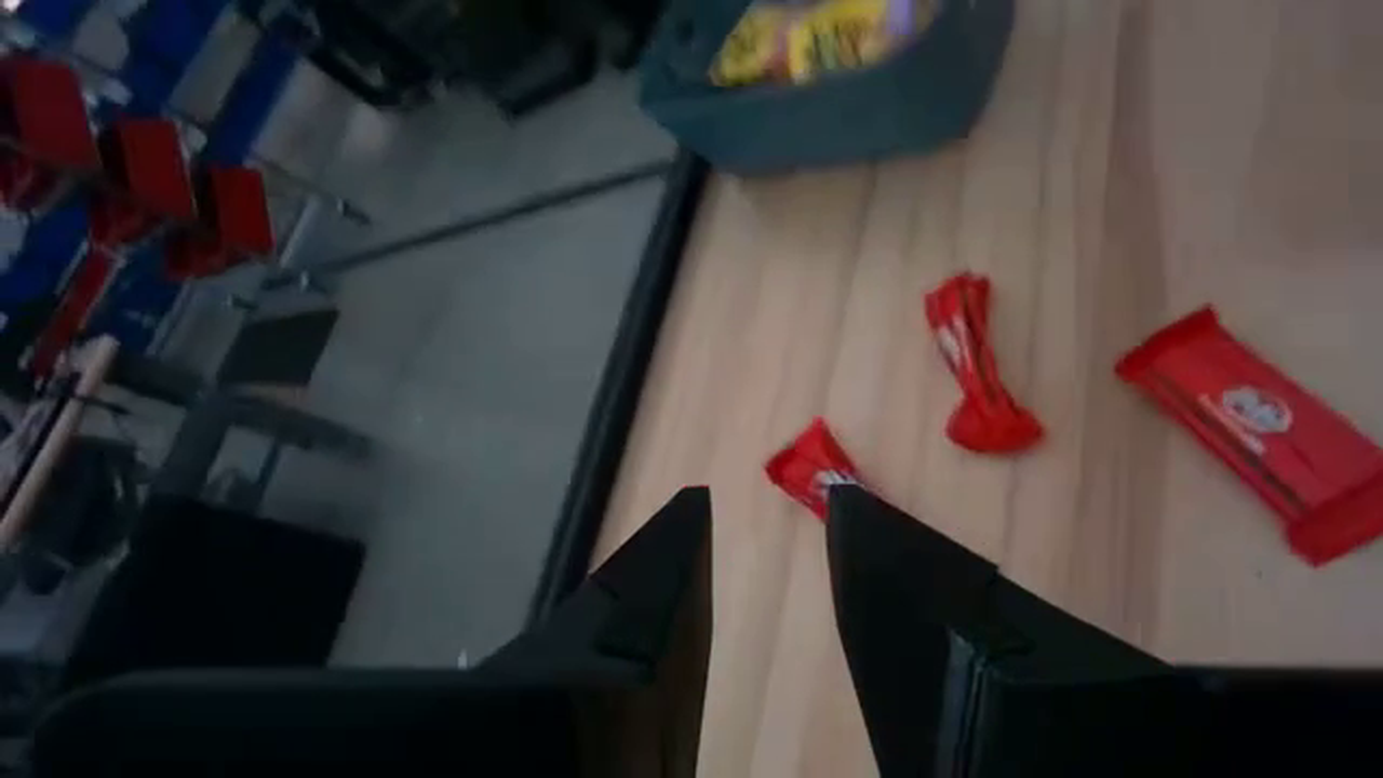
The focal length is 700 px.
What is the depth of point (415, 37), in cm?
271.1
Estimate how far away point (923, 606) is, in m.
0.068
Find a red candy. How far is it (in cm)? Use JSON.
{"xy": [990, 424], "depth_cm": 27.6}
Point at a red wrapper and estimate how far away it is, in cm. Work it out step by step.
Position in the image: (1288, 444)
Edges: (1232, 465), (1306, 392)
Apparent size = sqrt((1306 - 1232)^2 + (465 - 392)^2) = 104 px
Real size: about 3.2 cm
Depth = focal length * real size / apparent size = 700 * 3.2 / 104 = 21.5 cm
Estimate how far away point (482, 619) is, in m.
1.742
